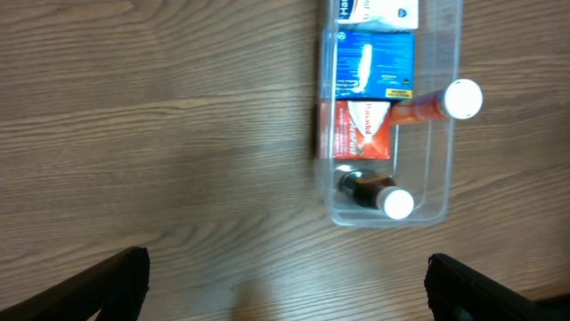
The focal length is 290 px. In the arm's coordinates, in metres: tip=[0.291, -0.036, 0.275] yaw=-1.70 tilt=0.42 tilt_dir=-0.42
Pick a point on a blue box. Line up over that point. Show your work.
Blue box: pixel (375, 54)
Going straight down, the gripper lands at: (257, 174)
Offset right in the picture ≈ 0.138 m
Offset up in the picture ≈ 0.148 m
Picture right, in the arm's axes = (cos(yaw), sin(yaw)) = (cos(-1.70), sin(-1.70)) = (-0.129, -0.992)
Picture up, in the arm's axes = (-sin(yaw), cos(yaw)) = (0.992, -0.129)
Move = offset right * picture right + offset up * picture up = 0.138 * (-0.129, -0.992) + 0.148 * (0.992, -0.129) = (0.129, -0.156) m
Target = tip + move = (0.291, -0.036) + (0.129, -0.156) = (0.420, -0.192) m
Length of the move = sqrt(0.129^2 + (-0.156)^2) = 0.202 m
Already lined up (within 0.02 m)? 0.202 >= 0.02, so no
